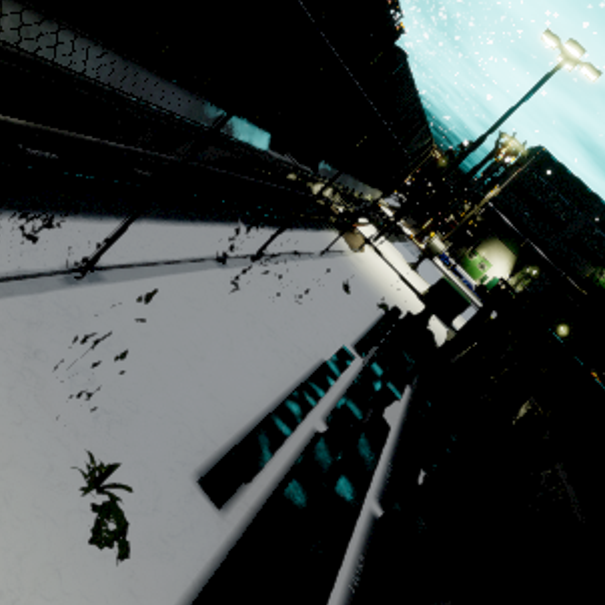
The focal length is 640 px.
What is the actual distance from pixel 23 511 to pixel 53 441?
61 centimetres

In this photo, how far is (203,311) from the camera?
24.9ft

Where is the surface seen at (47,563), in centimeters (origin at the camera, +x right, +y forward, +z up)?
(-137, 352, -136)

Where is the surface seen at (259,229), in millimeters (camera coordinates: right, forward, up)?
(-859, 12186, 1440)

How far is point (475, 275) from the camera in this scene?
72903 millimetres

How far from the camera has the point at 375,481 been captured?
26.6 ft

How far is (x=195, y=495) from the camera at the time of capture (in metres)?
4.99

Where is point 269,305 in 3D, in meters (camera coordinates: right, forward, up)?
(-0.54, 9.78, 0.00)

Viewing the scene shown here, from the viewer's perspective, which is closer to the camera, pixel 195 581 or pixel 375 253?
pixel 195 581

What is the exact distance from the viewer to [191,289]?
7786 mm

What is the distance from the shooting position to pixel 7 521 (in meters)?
3.48

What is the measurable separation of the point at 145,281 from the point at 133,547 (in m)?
3.33

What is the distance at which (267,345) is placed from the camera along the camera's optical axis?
848cm

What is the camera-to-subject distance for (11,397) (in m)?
4.08

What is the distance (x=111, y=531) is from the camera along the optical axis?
385cm

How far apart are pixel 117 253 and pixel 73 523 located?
332 cm

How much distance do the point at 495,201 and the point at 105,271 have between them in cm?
7009

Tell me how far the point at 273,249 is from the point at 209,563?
26.6 feet

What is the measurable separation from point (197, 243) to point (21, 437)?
17.0 ft
